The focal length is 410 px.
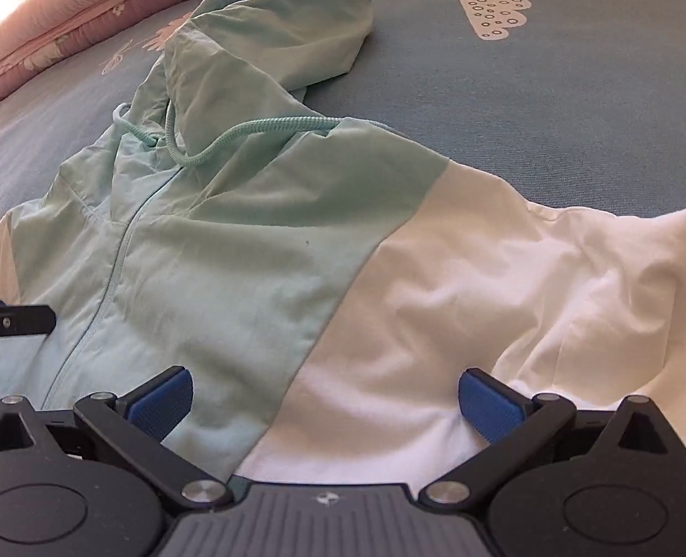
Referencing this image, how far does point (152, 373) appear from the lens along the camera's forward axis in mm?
166

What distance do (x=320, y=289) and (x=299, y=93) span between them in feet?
0.562

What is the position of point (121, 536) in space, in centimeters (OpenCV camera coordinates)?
(-3.0, 3.5, 4.2)

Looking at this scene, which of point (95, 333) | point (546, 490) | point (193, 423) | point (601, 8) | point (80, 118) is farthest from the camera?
point (80, 118)

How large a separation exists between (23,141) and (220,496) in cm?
61.7

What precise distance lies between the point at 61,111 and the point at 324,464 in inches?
22.04

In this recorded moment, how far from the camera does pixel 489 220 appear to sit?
0.171m

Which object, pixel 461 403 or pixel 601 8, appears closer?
pixel 461 403

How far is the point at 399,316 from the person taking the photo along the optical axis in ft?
0.501

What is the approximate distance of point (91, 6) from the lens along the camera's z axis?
563 millimetres

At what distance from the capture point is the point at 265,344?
0.521ft

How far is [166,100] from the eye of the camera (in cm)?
30.4

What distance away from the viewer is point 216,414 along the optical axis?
0.150m

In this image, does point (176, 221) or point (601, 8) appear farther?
point (601, 8)

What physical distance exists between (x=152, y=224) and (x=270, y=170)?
0.248 ft

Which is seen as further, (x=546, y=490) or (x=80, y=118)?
(x=80, y=118)

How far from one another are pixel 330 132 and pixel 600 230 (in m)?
0.129

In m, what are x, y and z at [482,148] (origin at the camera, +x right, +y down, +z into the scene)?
(0.075, -0.070, 0.207)

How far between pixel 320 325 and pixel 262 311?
0.089ft

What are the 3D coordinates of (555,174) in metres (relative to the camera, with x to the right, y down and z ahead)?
(0.109, -0.053, 0.188)

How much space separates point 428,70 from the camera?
258mm

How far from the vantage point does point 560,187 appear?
0.600 feet

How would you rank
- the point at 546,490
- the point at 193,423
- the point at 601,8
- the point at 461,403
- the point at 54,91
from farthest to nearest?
the point at 54,91 → the point at 601,8 → the point at 193,423 → the point at 461,403 → the point at 546,490
